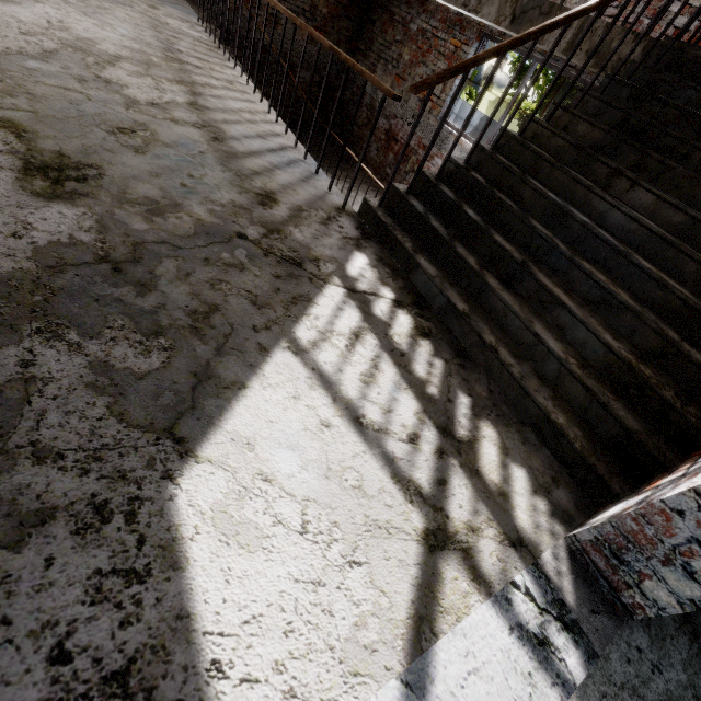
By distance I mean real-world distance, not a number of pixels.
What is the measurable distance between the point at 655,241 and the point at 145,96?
12.3 feet

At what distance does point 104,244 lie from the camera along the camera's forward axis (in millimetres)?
1562

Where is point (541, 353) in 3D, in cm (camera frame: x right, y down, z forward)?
(104, 1, 190)

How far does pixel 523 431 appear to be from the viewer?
176 centimetres

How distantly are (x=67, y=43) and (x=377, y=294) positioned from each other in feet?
11.4

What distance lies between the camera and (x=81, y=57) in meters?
2.84

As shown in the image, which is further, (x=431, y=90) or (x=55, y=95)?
(x=55, y=95)

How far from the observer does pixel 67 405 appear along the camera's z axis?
106cm

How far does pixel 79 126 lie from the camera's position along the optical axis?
214 cm

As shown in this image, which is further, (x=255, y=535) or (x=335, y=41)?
(x=335, y=41)

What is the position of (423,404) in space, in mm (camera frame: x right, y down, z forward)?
(337, 251, 1623)

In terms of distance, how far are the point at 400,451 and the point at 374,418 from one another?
17cm

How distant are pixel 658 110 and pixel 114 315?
378 centimetres

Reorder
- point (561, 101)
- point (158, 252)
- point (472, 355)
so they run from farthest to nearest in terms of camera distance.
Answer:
point (561, 101) > point (472, 355) > point (158, 252)

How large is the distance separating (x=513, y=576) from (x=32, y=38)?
468 centimetres

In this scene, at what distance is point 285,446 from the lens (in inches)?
48.6

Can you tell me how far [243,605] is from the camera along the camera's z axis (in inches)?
35.5

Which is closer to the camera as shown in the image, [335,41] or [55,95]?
[55,95]

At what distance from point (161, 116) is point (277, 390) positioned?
101 inches

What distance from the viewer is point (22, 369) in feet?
3.56

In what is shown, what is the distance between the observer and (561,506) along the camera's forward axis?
4.98ft

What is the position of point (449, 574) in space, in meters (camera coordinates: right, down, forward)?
(0.32, 0.73, 1.15)

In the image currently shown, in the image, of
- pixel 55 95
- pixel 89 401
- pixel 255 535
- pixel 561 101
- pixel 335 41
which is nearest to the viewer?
pixel 255 535
